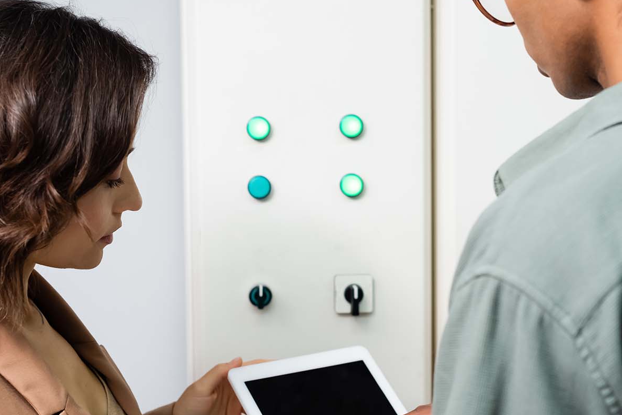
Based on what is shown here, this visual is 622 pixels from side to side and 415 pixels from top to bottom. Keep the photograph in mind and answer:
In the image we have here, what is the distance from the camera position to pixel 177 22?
1.58 metres

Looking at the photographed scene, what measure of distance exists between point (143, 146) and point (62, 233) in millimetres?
729

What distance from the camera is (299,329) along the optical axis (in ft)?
4.33

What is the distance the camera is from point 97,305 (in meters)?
1.63

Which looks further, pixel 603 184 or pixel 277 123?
pixel 277 123

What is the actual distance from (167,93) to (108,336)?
55 centimetres

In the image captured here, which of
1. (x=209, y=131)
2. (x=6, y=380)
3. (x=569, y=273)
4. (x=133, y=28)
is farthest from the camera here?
(x=133, y=28)

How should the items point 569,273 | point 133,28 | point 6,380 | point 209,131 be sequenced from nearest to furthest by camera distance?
point 569,273 → point 6,380 → point 209,131 → point 133,28

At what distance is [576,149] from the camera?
0.56 metres

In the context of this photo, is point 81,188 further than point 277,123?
No

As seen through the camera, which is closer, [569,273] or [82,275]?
[569,273]

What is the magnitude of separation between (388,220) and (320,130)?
7.7 inches

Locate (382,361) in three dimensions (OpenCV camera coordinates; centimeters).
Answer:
(13, 28, 134)

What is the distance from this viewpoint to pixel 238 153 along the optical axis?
1294 mm

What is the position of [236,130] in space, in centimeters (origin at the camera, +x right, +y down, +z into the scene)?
(-13, -13, 129)

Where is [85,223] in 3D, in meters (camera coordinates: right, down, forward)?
(-0.27, 0.02, 0.89)

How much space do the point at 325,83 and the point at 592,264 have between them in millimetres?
852

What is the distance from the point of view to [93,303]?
1.63 m

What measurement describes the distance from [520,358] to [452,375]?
6 centimetres

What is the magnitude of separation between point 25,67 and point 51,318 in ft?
1.28

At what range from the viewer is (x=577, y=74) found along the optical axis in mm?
688

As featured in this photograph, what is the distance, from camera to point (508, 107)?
4.31 feet

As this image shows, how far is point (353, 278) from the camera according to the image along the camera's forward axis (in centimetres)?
132
